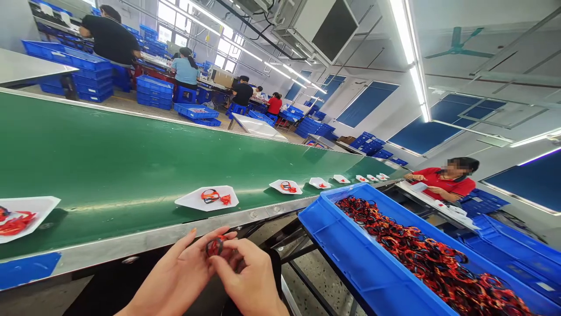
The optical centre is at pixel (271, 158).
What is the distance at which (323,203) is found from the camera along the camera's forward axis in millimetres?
363

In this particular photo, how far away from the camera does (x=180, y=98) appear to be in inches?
106.77

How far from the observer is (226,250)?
243 millimetres

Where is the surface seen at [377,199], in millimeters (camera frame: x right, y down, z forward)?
(449, 228, 578)

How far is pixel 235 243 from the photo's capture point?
23.2cm

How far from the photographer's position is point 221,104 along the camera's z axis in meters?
3.713

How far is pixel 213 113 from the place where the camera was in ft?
8.825

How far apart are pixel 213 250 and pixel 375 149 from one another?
8.511 m

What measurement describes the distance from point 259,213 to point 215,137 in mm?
523

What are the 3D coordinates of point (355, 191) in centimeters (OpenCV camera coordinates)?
(38.4, 19.7, 62.9)

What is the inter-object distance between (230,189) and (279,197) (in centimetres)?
20.2

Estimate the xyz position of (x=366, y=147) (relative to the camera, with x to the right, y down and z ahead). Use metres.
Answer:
(4.298, -0.720, 6.227)

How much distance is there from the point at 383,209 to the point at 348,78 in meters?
9.175

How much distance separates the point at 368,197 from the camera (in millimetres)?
596

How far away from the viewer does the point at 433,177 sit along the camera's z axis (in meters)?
1.583

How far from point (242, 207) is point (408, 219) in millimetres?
616

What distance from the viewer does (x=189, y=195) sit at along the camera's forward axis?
1.046 ft

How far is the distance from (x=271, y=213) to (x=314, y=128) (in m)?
4.602
